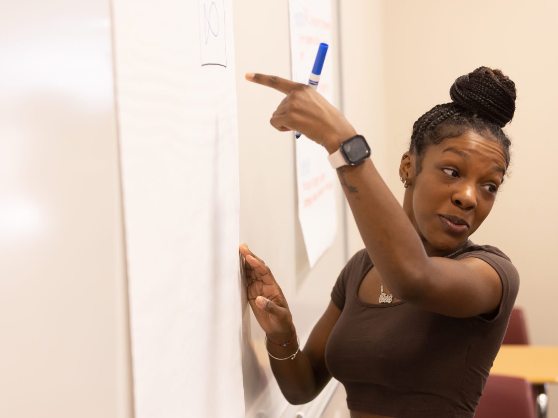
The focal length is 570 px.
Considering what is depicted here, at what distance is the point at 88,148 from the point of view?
1.75 ft

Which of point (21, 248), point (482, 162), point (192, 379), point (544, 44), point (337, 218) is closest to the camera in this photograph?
point (21, 248)

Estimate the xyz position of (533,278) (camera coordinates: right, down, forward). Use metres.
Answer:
(1.38, 0.38, 3.07)

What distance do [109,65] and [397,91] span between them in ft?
9.33

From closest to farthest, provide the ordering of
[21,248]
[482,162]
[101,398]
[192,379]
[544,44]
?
[21,248], [101,398], [192,379], [482,162], [544,44]

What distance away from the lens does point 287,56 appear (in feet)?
4.05

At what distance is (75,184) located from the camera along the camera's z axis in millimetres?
518

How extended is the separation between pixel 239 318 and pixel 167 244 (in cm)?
32

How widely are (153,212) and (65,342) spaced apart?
193 millimetres

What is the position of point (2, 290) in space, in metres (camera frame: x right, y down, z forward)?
(-0.21, 0.06, 0.43)

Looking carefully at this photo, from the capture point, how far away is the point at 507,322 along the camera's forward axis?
100cm

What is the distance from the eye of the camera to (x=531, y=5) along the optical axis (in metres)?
2.95

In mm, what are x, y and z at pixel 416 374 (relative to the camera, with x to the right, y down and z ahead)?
(245, 295, 1012)

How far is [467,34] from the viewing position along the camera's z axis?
121 inches

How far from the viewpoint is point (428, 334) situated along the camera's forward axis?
1007 mm

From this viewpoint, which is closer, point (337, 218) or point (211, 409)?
point (211, 409)

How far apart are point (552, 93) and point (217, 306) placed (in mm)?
2694

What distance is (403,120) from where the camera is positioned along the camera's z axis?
3229mm

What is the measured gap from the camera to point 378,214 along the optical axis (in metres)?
0.75

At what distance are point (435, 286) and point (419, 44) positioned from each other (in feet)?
8.67

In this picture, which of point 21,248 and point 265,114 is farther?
point 265,114

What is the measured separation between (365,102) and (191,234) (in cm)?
189
